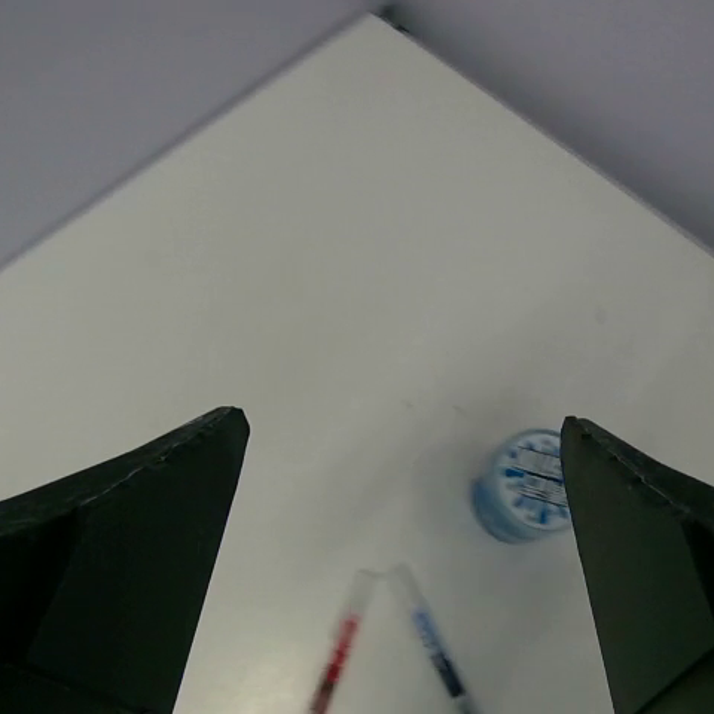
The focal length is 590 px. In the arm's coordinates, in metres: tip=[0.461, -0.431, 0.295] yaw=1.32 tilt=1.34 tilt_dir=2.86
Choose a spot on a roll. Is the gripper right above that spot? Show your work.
Roll: pixel (524, 484)
Spot straight below the gripper: (363, 562)
Offset right in the image ~ 0.092 m
Offset up in the image ~ 0.038 m
Image right, in the arm's axes = (cos(yaw), sin(yaw)) = (cos(1.32), sin(1.32)) = (0.248, 0.969)
Image up, in the arm's axes = (-sin(yaw), cos(yaw)) = (-0.969, 0.248)
Move = offset right * image right + offset up * image up = 0.092 * (0.248, 0.969) + 0.038 * (-0.969, 0.248) = (-0.014, 0.099) m
New position = tip + move = (0.461, -0.431) + (-0.014, 0.099) = (0.447, -0.332) m
Length of the move = sqrt((-0.014)**2 + 0.099**2) = 0.100 m
Lined up (within 0.02 m)? 0.100 >= 0.02, so no
